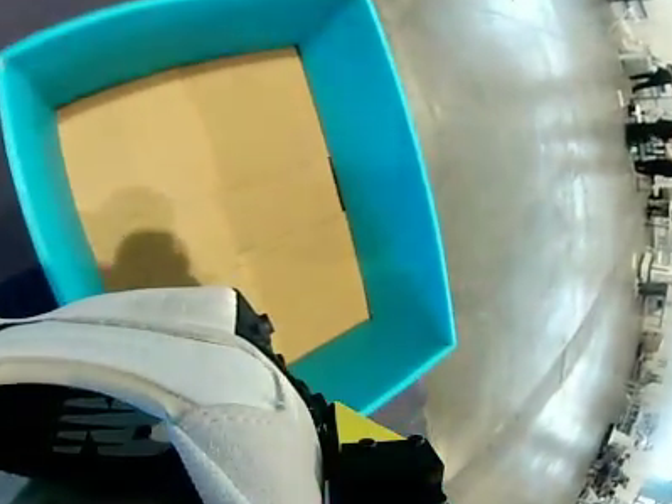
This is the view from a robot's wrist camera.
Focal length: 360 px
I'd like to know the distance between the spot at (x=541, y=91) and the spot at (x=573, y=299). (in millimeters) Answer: 1948 mm.
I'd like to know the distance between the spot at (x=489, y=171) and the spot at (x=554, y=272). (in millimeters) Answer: 1295 mm.
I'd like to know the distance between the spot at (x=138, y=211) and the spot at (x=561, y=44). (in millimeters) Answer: 3987 mm.
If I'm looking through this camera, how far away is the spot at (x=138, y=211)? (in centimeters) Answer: 30.0 cm.
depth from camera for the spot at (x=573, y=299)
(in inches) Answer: 114.4 in.
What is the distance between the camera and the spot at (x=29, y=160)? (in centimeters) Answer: 15.7 cm.
